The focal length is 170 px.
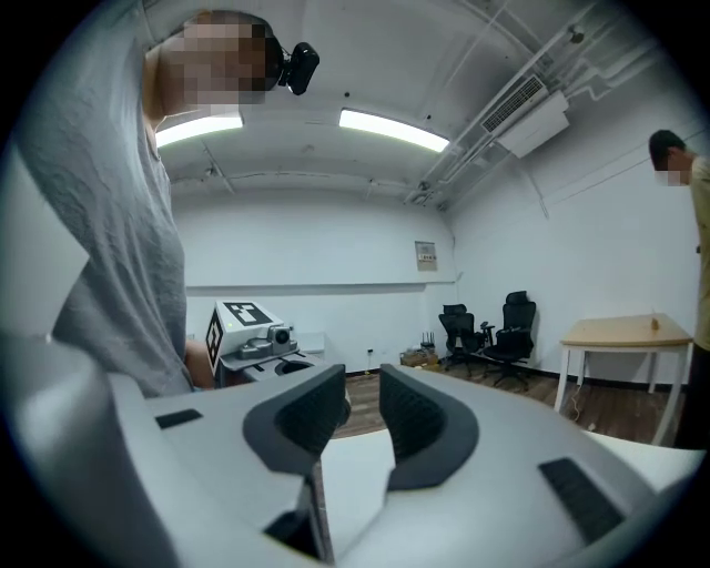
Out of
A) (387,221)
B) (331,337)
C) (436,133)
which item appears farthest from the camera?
(387,221)

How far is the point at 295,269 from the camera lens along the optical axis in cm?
234.3

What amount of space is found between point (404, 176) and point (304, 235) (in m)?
1.882

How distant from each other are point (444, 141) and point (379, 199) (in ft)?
5.002

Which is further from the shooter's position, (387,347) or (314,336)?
(387,347)

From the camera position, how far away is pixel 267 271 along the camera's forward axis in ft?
7.369

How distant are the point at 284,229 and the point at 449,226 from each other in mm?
3030

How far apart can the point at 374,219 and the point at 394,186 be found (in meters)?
0.665

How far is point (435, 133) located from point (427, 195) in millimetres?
1451

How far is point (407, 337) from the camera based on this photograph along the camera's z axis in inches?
105.68

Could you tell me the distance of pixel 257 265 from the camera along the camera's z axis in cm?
221.9

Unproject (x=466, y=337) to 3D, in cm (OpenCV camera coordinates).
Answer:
(147.8, 79.4, 204.8)

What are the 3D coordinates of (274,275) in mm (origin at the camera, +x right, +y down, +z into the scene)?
(-1238, -76, 2264)

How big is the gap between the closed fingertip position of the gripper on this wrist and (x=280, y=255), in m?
2.530

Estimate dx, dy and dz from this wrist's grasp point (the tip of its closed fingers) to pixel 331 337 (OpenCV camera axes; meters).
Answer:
(-0.428, 0.795, 2.298)

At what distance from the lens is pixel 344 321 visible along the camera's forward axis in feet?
8.166

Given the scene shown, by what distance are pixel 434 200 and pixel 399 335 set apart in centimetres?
259.2

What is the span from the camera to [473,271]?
2.565 metres

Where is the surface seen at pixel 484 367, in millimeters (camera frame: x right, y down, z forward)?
(1910, 1341, 2071)

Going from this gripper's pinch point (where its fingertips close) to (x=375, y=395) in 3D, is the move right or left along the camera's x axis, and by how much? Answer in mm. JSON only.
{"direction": "right", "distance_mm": 193}

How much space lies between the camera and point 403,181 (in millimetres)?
2449

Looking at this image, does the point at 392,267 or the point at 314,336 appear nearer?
the point at 314,336

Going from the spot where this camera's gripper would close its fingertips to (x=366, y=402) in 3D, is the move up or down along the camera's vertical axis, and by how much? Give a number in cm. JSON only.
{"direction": "down", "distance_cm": 134.9}

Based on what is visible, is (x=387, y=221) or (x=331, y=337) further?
(x=387, y=221)

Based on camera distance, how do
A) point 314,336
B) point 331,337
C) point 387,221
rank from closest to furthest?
point 314,336 < point 331,337 < point 387,221

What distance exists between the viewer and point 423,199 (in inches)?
110.79

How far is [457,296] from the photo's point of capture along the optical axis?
115.87 inches
